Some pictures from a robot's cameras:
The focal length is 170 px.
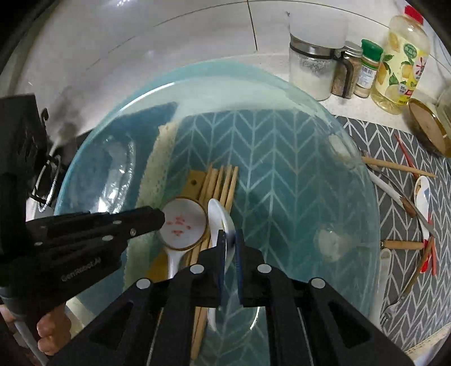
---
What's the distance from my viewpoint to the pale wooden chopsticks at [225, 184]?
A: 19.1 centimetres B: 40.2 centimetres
A
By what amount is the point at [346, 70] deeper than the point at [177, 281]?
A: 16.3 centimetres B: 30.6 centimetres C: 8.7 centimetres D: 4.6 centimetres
C
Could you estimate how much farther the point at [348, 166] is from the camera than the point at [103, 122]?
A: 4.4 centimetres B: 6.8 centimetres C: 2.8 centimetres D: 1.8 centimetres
A
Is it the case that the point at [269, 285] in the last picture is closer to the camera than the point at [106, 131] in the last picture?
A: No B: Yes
B
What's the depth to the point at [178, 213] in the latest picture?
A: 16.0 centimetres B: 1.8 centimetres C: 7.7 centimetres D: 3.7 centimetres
A
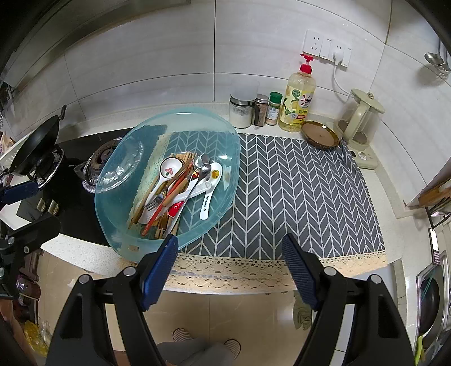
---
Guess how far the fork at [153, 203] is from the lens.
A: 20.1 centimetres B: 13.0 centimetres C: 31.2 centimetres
C
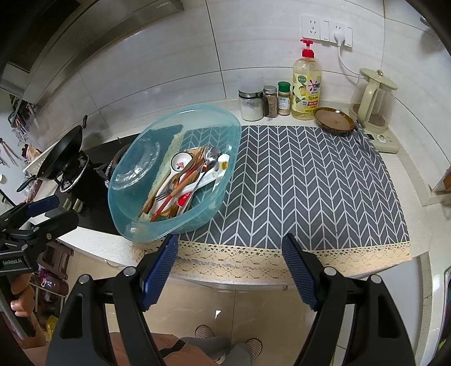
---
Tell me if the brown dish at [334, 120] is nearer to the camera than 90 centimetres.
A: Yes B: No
A
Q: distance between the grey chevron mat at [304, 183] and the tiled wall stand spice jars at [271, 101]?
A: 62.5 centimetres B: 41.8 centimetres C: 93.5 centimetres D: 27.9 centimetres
D
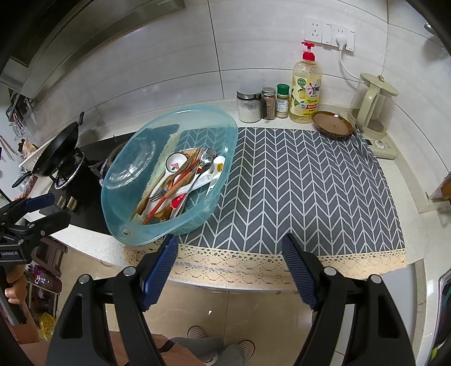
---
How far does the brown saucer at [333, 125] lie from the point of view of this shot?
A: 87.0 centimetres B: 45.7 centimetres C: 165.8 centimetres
B
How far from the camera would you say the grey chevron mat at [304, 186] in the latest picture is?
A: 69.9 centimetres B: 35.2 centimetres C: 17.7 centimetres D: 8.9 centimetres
B
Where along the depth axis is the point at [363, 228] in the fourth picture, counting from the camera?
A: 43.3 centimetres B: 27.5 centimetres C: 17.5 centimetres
B
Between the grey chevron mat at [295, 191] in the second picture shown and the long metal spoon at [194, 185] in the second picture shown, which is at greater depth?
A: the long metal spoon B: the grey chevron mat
B
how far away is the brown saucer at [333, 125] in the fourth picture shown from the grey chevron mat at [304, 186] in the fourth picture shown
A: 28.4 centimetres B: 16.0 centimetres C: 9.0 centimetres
A
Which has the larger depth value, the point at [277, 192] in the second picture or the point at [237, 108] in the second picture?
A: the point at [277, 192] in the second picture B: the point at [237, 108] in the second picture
B
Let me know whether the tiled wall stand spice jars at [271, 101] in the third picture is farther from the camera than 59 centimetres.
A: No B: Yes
A
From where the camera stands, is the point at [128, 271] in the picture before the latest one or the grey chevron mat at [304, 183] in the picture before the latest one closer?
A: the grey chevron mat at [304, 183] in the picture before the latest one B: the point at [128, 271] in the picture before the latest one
B
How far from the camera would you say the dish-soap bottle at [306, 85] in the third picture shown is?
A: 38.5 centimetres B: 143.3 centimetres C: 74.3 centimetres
A
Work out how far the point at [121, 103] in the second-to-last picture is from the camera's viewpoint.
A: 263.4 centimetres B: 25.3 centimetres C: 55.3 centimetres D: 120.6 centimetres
C
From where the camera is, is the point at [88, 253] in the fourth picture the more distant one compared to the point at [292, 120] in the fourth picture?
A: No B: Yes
A
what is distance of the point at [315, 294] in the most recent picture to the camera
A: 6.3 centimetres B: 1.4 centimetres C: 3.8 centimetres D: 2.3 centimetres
A
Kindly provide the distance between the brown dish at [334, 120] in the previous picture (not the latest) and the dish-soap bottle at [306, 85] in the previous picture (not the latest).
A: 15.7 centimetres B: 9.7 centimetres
A
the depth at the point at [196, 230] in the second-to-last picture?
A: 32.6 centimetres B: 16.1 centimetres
A
